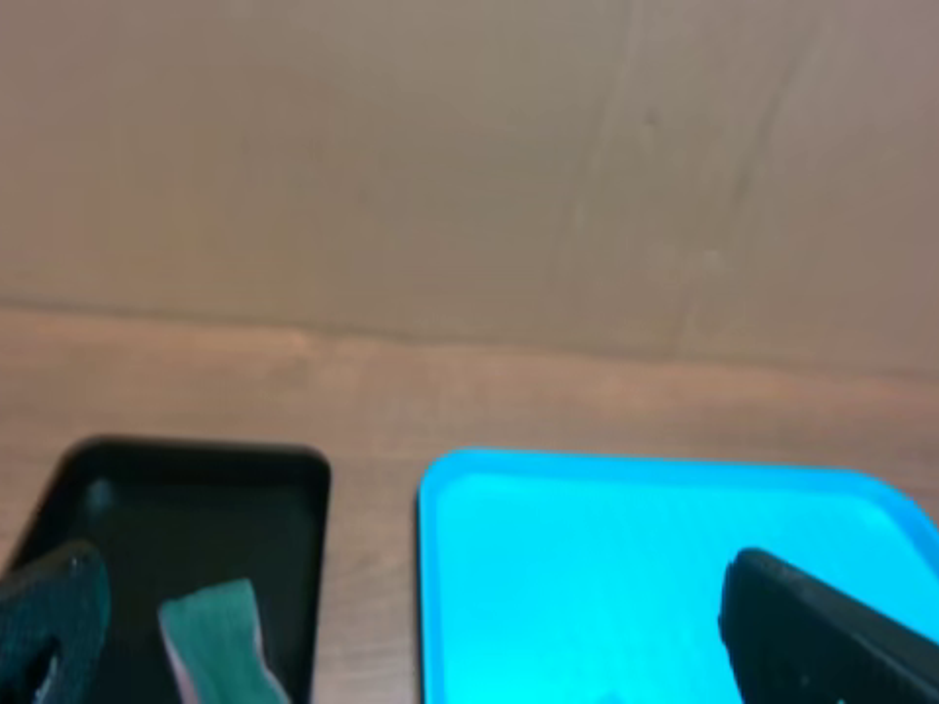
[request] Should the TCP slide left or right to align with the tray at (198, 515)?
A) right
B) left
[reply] B) left
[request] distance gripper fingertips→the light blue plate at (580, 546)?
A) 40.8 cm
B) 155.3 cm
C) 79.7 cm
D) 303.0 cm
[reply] A) 40.8 cm
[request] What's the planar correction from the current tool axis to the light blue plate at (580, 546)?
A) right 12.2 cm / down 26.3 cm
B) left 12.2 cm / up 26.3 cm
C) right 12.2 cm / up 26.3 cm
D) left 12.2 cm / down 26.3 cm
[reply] A) right 12.2 cm / down 26.3 cm
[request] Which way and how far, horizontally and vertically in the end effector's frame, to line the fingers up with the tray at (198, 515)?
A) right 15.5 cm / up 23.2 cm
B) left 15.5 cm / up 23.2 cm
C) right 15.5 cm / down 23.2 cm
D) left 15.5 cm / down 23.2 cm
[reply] D) left 15.5 cm / down 23.2 cm
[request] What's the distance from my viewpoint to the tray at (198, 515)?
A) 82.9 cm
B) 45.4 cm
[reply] B) 45.4 cm
